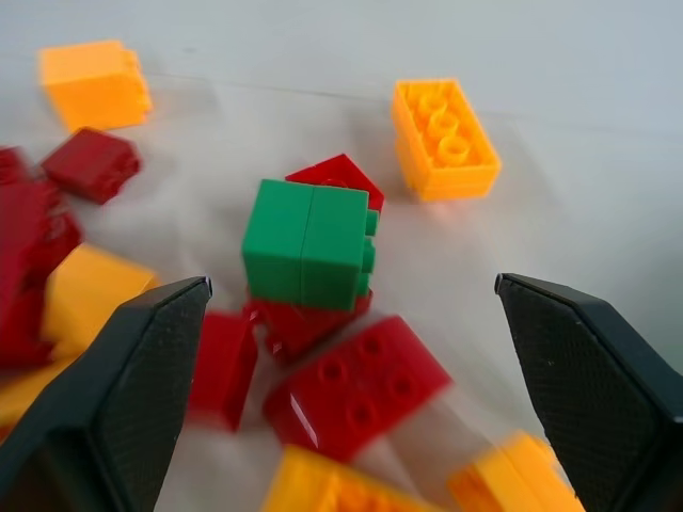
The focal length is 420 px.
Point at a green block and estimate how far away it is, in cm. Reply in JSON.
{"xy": [275, 229], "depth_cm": 13.2}
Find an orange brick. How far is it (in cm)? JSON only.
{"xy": [91, 80], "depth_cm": 18.5}
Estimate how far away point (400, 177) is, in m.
0.195
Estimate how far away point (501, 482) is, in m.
0.109
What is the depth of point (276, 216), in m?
0.135
